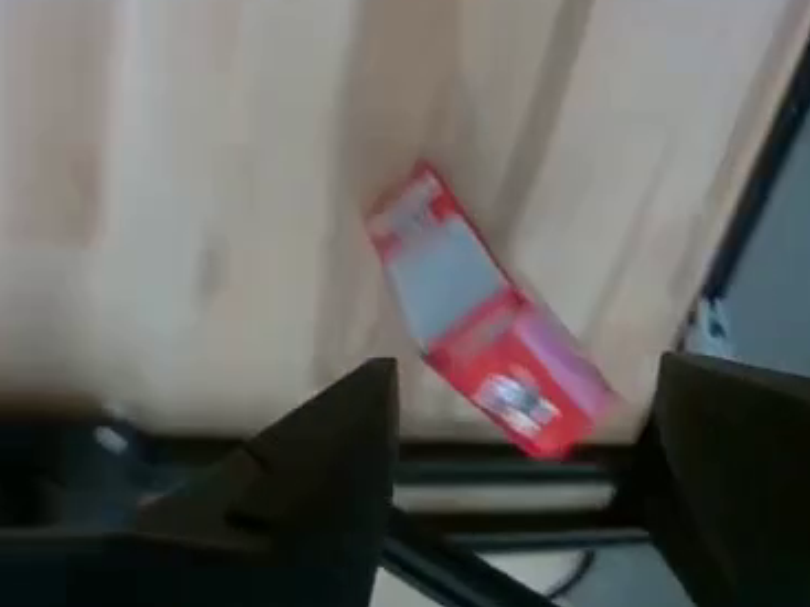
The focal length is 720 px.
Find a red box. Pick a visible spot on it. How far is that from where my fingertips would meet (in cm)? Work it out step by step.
Where the fingertips would meet: pixel (527, 390), depth ≈ 11.0 cm
Red box: pixel (502, 349), depth ≈ 24.1 cm
Forward = object depth - fingertip depth = 24.1 - 11.0 = 13.1 cm
Right of the fingertips ≈ 0.4 cm
Down from the fingertips ≈ 0.9 cm
Straight-line distance = √(forward² + right² + down²) = √(13.1² + 0.4² + 0.9²) = 13.1 cm
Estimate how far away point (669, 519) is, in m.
0.49
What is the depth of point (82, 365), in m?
0.33
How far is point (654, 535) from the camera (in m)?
0.51
